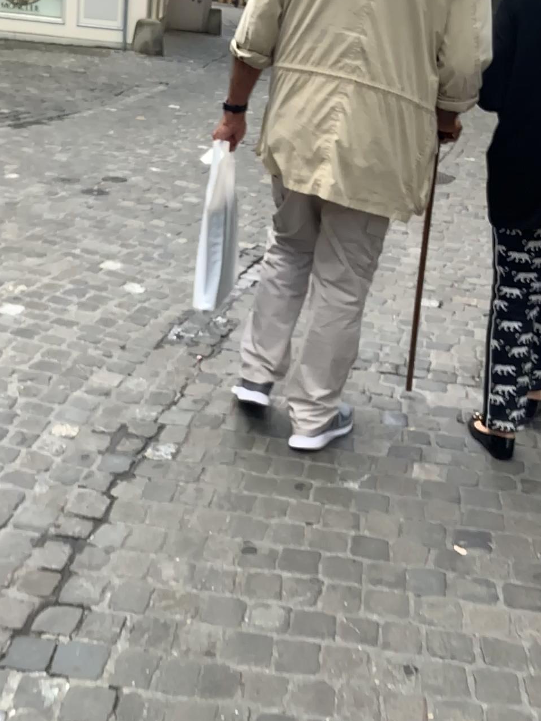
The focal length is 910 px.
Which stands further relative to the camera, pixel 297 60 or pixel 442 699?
pixel 297 60

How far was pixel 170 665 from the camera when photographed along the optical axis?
180 centimetres

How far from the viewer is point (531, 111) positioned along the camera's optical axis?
7.62 ft

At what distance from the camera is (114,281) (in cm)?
379

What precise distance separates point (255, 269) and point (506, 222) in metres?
0.72

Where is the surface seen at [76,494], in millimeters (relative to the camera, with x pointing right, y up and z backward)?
(-496, -343, -2320)

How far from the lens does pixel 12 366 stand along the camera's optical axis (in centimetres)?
293

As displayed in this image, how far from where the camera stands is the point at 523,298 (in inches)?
103

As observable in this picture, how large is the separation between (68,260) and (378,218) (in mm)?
1965

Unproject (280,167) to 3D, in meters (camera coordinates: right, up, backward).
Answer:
(0.03, 0.49, -2.30)

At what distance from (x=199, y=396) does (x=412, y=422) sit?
67 cm

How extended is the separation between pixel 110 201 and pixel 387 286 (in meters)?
1.92

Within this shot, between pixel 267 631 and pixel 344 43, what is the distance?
134 cm

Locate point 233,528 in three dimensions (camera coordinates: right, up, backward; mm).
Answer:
(-90, -409, -2243)

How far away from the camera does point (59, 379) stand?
9.51 ft

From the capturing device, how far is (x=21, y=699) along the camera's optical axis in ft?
5.54

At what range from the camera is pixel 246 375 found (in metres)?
2.86

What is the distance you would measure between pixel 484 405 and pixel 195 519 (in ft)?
2.98

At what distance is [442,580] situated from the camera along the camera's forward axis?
2102 millimetres
